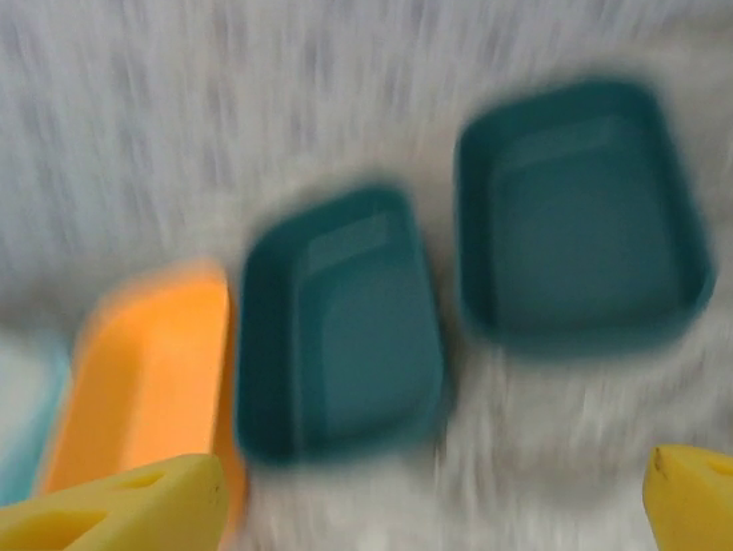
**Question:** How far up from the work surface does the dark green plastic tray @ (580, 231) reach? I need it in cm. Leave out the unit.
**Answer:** 6.7

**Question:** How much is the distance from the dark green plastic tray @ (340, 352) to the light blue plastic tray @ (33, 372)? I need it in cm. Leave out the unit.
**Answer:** 26.2

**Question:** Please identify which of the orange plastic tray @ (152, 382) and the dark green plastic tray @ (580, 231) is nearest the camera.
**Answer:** dark green plastic tray

